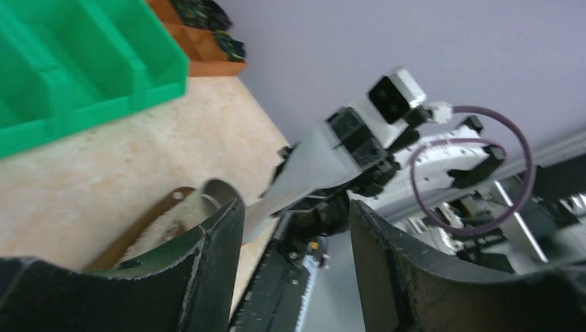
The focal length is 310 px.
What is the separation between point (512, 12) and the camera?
652 mm

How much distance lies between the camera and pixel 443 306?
0.176 feet

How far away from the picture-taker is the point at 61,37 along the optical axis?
43.2 centimetres

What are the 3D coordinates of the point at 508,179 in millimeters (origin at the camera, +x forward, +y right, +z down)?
(786, 562, 34)

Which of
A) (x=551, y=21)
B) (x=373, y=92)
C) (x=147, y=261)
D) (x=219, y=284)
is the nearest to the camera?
(x=147, y=261)

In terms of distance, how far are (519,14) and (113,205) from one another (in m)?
0.853

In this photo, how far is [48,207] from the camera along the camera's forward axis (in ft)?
1.090

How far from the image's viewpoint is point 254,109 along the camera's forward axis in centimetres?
80.8

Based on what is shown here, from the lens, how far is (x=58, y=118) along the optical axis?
33.8 cm

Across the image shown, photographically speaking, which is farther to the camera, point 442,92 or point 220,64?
point 442,92

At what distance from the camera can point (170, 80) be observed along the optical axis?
545 mm

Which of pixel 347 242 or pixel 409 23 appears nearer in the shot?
pixel 409 23

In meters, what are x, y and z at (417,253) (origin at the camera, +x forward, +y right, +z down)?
(0.081, 0.033, 0.023)

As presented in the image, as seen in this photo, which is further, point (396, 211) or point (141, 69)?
point (396, 211)

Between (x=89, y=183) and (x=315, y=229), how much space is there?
0.414 meters

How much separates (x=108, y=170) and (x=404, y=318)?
0.434 meters

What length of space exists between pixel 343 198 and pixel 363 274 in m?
0.482

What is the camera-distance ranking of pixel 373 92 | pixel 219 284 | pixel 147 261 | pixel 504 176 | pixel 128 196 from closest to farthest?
1. pixel 147 261
2. pixel 219 284
3. pixel 373 92
4. pixel 128 196
5. pixel 504 176

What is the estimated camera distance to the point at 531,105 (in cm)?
72.1

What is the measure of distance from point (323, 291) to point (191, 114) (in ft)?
1.498

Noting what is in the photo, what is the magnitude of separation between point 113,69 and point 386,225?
465 millimetres

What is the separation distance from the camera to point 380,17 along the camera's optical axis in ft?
2.378

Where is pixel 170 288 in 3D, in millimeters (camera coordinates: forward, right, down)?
(63, -25, 25)
